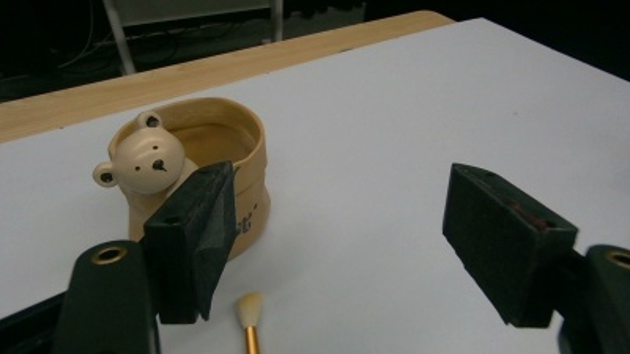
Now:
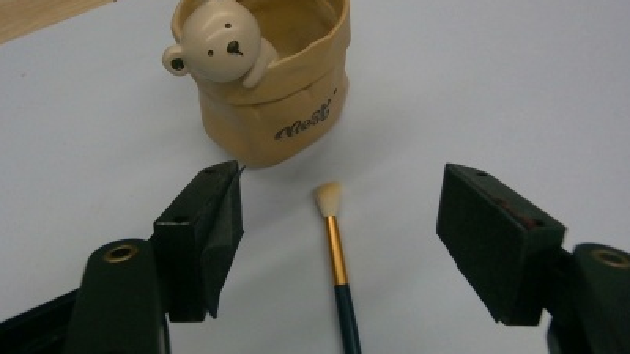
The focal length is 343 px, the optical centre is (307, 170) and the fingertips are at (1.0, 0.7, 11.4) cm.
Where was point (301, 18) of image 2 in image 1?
[229, 145]
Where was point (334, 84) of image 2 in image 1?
[254, 199]
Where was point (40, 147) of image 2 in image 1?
out of view
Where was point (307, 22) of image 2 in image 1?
[234, 149]
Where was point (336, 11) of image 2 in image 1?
[255, 140]
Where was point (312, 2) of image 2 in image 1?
[237, 134]
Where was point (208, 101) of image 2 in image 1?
[135, 214]
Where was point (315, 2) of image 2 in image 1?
[240, 134]
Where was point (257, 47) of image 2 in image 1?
[181, 166]
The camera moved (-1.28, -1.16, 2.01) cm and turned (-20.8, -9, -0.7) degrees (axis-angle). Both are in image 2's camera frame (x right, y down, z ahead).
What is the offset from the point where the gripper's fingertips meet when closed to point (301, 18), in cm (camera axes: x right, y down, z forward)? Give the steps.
Same point in image 1: (229, 145)
Lens distortion: small
Without the rotation = (229, 145) rotated by (20.8, 9, 0.7) degrees = (281, 12)
Disparity in x = 281 - 301 = -20 px
Pixels from centre = 281 - 307 = -26 px
Depth = (focal length * move right - pixels from centre * move ahead) / disparity = (343 * (-1.28) - (-26) * 2.01) / (-20) = (-439.04 - (-52.26)) / (-20) = -386.78 / (-20) = 19.3 cm
Right of the camera = (x - centre x) * depth / focal length = (301 - 307) * 19.3 / 343 = -0.3 cm
Down from the camera = (y - centre y) * depth / focal length = (18 - 170) * 19.3 / 343 = -8.6 cm
Offset = (right, down, depth) - fingertips = (-0.3, -8.6, 19.3) - (1.0, 0.7, 11.4) = (-1.3, -9.3, 7.9) cm
If I closed now, would that point be between the fingertips? no
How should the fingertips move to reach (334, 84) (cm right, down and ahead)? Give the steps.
Same point in image 1: (254, 199)
Lens distortion: small
Without the rotation = (254, 199) rotated by (20.8, 9, 0.7) degrees = (308, 72)
Disparity in x = 308 - 334 = -26 px
Pixels from centre = 308 - 307 = 1 px
Depth = (focal length * move right - pixels from centre * move ahead) / disparity = (343 * (-1.28) - 1 * 2.01) / (-26) = (-439.04 - 2.01) / (-26) = -441.05 / (-26) = 17.0 cm
Right of the camera = (x - centre x) * depth / focal length = (334 - 307) * 17.0 / 343 = 1.3 cm
Down from the camera = (y - centre y) * depth / focal length = (84 - 170) * 17.0 / 343 = -4.3 cm
Offset = (right, down, depth) - fingertips = (1.3, -4.3, 17.0) - (1.0, 0.7, 11.4) = (0.3, -5.0, 5.6) cm
If I closed now, would that point be between the fingertips? no
